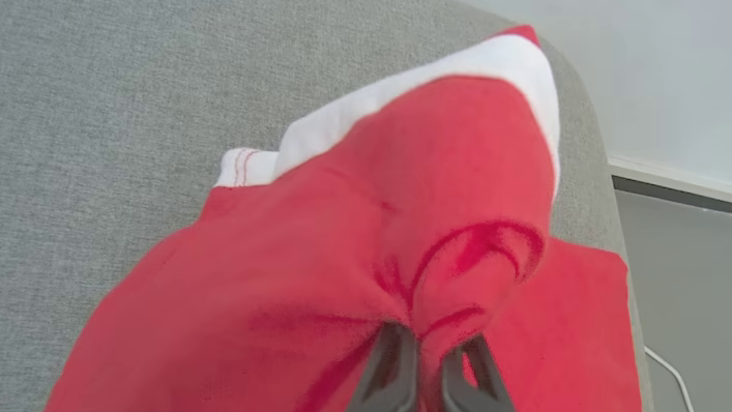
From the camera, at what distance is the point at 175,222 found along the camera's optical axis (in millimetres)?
240

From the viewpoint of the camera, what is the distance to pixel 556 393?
0.767 ft

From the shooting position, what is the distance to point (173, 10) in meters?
0.302

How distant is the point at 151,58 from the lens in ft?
0.921

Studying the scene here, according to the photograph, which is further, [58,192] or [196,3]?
[196,3]

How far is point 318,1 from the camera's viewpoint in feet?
1.130

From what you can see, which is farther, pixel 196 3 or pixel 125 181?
pixel 196 3

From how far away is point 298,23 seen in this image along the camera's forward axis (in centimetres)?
32.7

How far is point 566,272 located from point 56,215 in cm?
24.5

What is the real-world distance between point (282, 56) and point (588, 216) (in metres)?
0.215

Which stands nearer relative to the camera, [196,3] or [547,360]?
[547,360]

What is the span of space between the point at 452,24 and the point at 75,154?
256 mm

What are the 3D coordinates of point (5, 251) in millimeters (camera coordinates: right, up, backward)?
(-138, -19, -216)

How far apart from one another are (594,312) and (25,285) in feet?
0.880

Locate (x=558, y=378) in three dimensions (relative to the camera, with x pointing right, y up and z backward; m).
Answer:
(0.099, -0.087, -0.239)

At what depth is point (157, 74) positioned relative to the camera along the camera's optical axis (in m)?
0.277

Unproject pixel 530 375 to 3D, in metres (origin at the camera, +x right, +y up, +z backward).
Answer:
(0.081, -0.082, -0.232)

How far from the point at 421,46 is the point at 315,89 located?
9.3 cm

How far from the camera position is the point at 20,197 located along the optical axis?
8.96 inches

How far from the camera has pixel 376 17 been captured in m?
0.355

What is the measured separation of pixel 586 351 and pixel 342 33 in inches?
9.32
